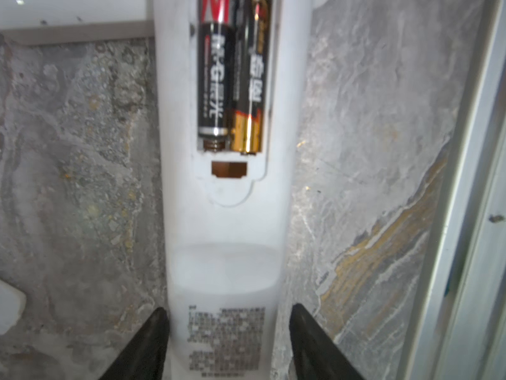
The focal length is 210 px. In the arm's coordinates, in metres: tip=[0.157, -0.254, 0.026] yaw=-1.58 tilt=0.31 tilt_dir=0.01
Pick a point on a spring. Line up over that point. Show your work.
Spring: pixel (214, 145)
Where the gripper would land: (226, 319)
Gap right in the picture ≈ -0.004 m
Gap up in the picture ≈ 0.070 m
Picture right, in the arm's axes = (cos(yaw), sin(yaw)) = (cos(-1.58), sin(-1.58)) = (-0.009, -1.000)
Picture up, in the arm's axes = (-sin(yaw), cos(yaw)) = (1.000, -0.009)
Move = gap right · picture right + gap up · picture up = -0.004 · (-0.009, -1.000) + 0.070 · (1.000, -0.009) = (0.070, 0.003) m
New position = tip + move = (0.157, -0.254) + (0.070, 0.003) = (0.227, -0.251) m
Length of the move = √(0.070² + 0.003²) = 0.070 m
Already lined up (within 0.02 m)? 0.070 ≥ 0.02, so no
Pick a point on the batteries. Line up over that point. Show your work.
Batteries: pixel (229, 82)
Where the gripper would land: (226, 319)
Gap right in the picture ≈ 0.001 m
Gap up in the picture ≈ 0.088 m
Picture right, in the arm's axes = (cos(yaw), sin(yaw)) = (cos(-1.58), sin(-1.58)) = (-0.009, -1.000)
Picture up, in the arm's axes = (-sin(yaw), cos(yaw)) = (1.000, -0.009)
Move = gap right · picture right + gap up · picture up = 0.001 · (-0.009, -1.000) + 0.088 · (1.000, -0.009) = (0.088, -0.002) m
New position = tip + move = (0.157, -0.254) + (0.088, -0.002) = (0.245, -0.256) m
Length of the move = √(0.088² + (-0.002)²) = 0.088 m
Already lined up (within 0.02 m)? 0.088 ≥ 0.02, so no
